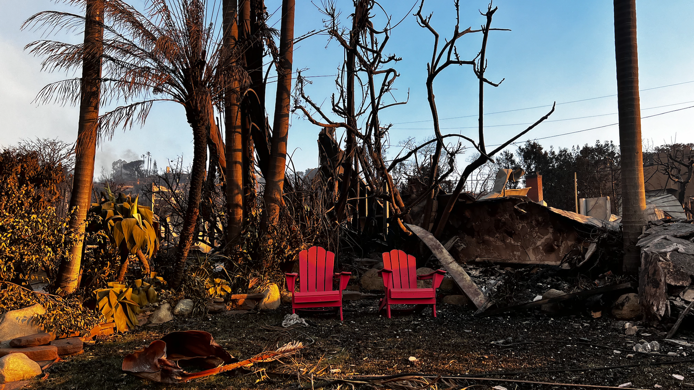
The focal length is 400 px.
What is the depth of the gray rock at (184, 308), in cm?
441.0
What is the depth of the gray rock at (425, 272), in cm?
606.2
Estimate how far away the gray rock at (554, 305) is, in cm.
441.8
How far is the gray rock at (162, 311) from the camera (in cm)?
418.4
